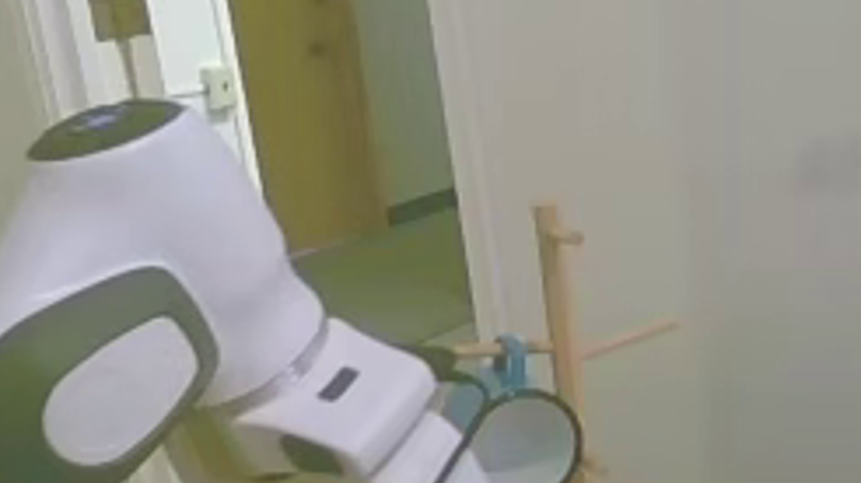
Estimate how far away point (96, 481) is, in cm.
55.9
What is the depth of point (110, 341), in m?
0.549
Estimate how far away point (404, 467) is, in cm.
63.2
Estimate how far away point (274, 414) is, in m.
0.630
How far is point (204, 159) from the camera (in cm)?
59.2
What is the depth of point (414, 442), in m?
0.641
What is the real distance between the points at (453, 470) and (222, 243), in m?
0.151
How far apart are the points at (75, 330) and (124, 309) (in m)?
0.021
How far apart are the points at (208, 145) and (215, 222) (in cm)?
3.4
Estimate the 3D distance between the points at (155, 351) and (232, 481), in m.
0.178
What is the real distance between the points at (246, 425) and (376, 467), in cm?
6.4
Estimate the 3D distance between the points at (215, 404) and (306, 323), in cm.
5.5
